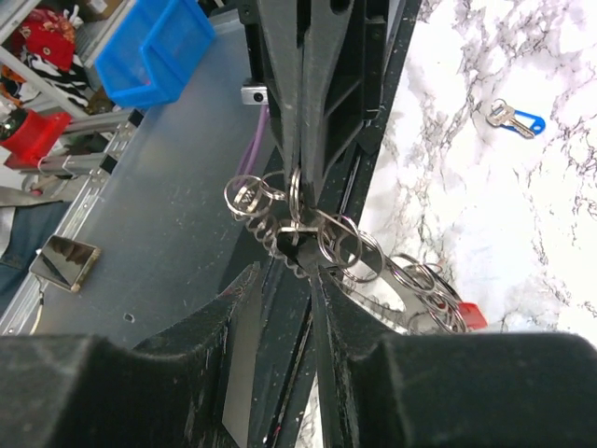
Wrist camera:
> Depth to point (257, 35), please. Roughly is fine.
About 7 inches from the camera.
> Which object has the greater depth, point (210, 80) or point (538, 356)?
Point (210, 80), it's more distant.
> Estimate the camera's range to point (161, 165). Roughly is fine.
Maybe 25 inches.
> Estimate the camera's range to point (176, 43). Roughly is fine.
Estimated at 28 inches.
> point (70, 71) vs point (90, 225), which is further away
My answer is point (70, 71).
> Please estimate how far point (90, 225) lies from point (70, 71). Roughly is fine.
I get 58 inches.
